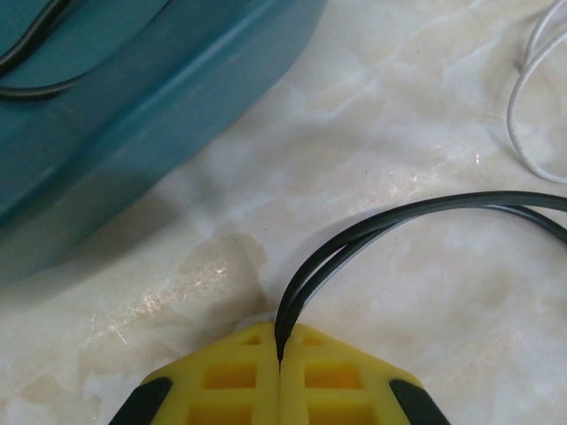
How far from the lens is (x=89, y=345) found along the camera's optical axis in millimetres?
94

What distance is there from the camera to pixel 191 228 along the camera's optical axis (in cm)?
9.6

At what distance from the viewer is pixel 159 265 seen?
95 mm

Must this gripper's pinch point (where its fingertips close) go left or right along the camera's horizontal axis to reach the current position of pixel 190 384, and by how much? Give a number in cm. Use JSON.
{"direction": "left", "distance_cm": 1.7}

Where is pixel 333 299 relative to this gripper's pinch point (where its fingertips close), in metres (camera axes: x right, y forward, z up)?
(0.015, 0.002, 0.011)

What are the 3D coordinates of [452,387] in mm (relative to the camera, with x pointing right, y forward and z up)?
(49, 97, -48)

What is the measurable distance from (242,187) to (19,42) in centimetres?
7.0

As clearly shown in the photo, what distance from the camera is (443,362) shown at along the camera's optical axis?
0.317 feet

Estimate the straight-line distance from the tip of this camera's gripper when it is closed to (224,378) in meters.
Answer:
0.024

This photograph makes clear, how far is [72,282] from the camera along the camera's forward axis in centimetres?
9.4

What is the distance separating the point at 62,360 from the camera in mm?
93

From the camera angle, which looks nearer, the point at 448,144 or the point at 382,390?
the point at 382,390

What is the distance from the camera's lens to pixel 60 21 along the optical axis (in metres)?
0.093

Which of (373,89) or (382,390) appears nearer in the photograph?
(382,390)

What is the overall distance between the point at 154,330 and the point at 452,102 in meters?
0.105

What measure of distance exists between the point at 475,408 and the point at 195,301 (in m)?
0.084

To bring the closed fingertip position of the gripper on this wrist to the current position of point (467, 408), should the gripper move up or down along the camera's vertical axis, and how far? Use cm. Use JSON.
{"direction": "down", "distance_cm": 2.0}

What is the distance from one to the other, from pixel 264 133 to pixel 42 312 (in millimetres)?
78

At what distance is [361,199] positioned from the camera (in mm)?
97

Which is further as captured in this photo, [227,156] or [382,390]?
[227,156]

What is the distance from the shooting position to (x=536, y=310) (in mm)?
98

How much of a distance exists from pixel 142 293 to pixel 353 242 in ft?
0.194

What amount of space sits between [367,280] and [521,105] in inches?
2.66

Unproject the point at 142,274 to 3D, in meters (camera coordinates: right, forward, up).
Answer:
(-0.037, 0.095, -0.016)

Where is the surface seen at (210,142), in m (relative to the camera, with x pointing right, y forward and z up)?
(-0.018, 0.096, 0.020)
